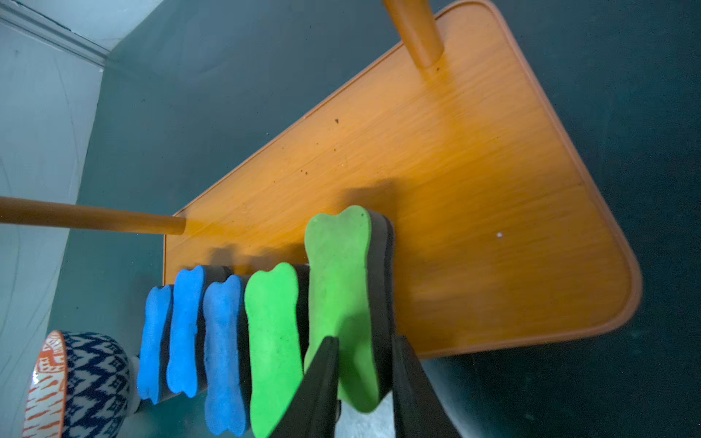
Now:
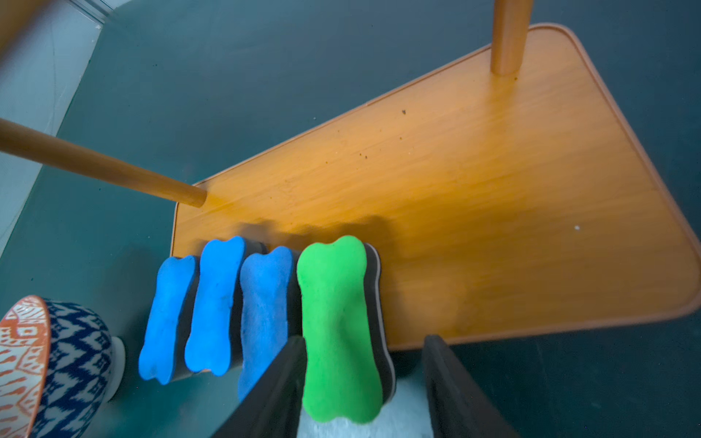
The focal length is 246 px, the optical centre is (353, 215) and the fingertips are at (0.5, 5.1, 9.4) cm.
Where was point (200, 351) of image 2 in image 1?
[177, 375]
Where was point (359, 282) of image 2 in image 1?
[292, 310]
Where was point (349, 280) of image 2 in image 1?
[284, 308]
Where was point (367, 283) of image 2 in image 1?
[299, 311]
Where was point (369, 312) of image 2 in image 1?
[301, 341]
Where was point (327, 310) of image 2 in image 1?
[268, 339]
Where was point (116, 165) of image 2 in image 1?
[99, 214]
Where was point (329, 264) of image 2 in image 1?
[269, 292]
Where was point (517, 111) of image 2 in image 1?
[441, 105]
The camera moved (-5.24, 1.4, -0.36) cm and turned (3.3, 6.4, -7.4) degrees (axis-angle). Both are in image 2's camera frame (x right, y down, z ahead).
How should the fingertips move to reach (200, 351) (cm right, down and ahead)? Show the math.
Same point in image 1: (177, 375)
Lens distortion: small
Without the rotation = (177, 375) rotated by (-3.3, -6.4, 7.4) degrees = (99, 384)
Parallax in x = 99 - 200 = -101 px
Pixels from centre = 99 - 353 = -254 px
Depth = (focal length × move right - pixels from centre × move ahead) / parallax = (246 × (-5.24) - (-254) × (-0.36)) / (-101) = (-1289.04 - 91.44) / (-101) = -1380.48 / (-101) = 13.7 cm
Right of the camera ≈ -8.6 cm
Down from the camera ≈ 7.1 cm
From the fingertips = (right, down, depth) - fingertips = (-8.6, 7.1, 13.7) - (0.5, 5.1, 9.4) = (-9.1, 2.0, 4.3) cm
Between the fingers? no
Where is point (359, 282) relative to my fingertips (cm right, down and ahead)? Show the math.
Same point in image 1: (292, 310)
Lens distortion: small
Without the rotation = (292, 310) rotated by (-3.3, -6.4, 7.4) degrees = (246, 320)
Parallax in x = 246 - 359 = -113 px
Pixels from centre = 246 - 353 = -107 px
Depth = (focal length × move right - pixels from centre × move ahead) / parallax = (246 × (-5.24) - (-107) × (-0.36)) / (-113) = (-1289.04 - 38.52) / (-113) = -1327.56 / (-113) = 11.7 cm
Right of the camera ≈ 0.3 cm
Down from the camera ≈ 3.0 cm
From the fingertips = (right, down, depth) - fingertips = (0.3, 3.0, 11.7) - (0.5, 5.1, 9.4) = (-0.2, -2.1, 2.3) cm
Between the fingers? no
